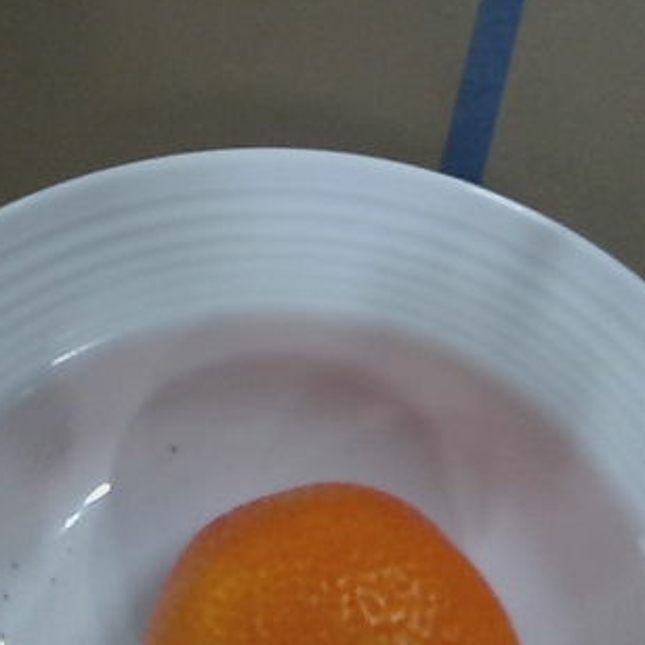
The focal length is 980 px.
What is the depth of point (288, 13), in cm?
22.1
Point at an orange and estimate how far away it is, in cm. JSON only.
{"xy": [320, 597], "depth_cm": 15.7}
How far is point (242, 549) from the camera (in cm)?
16.6
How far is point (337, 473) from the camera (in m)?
0.20
